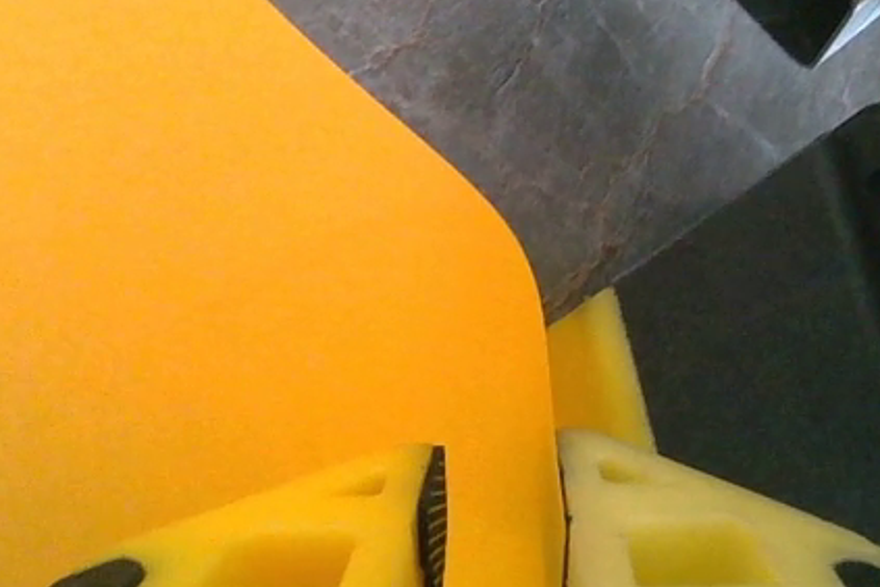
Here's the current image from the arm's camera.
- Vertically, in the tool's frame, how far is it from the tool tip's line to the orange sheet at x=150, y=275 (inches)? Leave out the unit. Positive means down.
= -0.4
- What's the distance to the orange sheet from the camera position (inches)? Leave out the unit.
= 4.5
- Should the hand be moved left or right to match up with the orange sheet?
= left
